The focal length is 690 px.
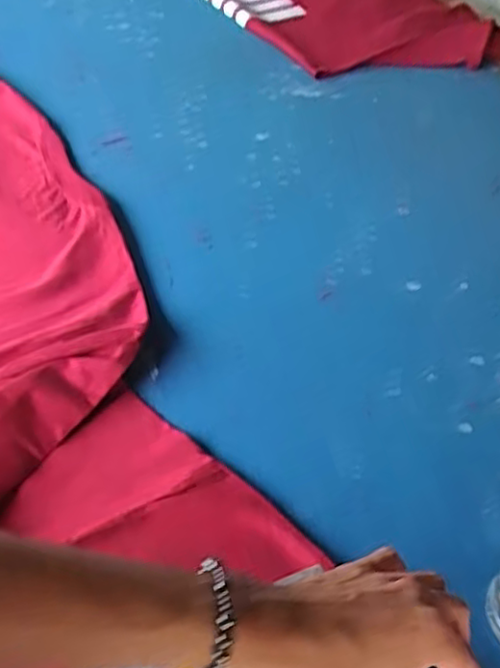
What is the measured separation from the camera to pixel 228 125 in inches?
34.82

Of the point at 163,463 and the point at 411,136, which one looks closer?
the point at 163,463

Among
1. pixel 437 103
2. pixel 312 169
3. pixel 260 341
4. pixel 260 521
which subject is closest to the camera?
pixel 260 521

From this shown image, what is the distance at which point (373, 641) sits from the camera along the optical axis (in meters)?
0.31

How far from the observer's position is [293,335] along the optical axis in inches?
25.57

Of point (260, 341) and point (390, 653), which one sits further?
point (260, 341)

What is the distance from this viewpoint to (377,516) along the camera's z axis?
1.659 ft

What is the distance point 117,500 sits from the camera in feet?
1.64

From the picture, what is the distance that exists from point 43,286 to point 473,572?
0.45 metres

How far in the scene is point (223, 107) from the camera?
903mm

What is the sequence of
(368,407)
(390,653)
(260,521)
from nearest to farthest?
(390,653) → (260,521) → (368,407)

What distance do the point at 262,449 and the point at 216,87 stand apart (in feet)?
1.85

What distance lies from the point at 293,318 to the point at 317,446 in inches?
5.91

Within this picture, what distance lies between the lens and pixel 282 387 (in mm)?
602

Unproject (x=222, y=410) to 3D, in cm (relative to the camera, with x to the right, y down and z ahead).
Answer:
(-2.3, 6.6, 58.2)

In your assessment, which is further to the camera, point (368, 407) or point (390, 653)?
point (368, 407)

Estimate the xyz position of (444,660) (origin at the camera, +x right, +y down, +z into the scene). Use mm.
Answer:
(98, 165, 326)

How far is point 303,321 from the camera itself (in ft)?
2.17

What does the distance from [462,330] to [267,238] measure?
223 millimetres

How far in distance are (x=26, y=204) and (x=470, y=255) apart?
474mm

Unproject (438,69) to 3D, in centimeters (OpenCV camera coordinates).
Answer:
(27.4, -37.6, 103.5)

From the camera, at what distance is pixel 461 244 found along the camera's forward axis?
74.2 centimetres

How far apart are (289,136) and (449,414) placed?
0.45 metres
